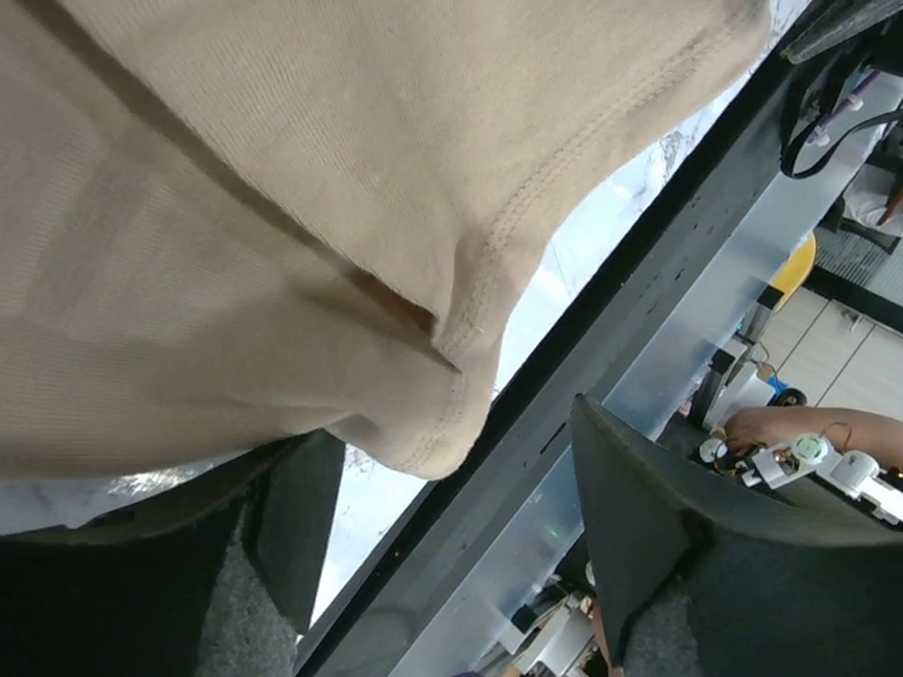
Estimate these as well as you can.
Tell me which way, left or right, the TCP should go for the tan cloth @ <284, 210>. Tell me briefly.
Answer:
Confirmed: left.
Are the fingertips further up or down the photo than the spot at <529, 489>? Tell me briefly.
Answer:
In the photo, the fingertips appear further up.
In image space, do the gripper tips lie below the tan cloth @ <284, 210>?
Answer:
Yes.
